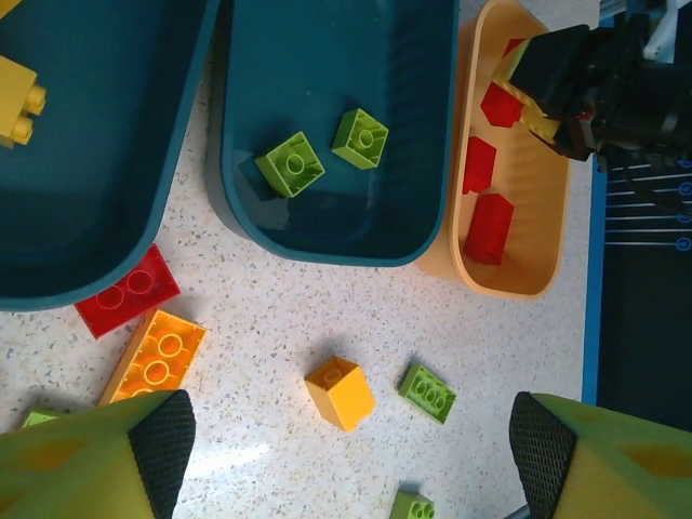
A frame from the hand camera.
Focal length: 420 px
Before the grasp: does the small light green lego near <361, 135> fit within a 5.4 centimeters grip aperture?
yes
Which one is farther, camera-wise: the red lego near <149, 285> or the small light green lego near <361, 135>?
the small light green lego
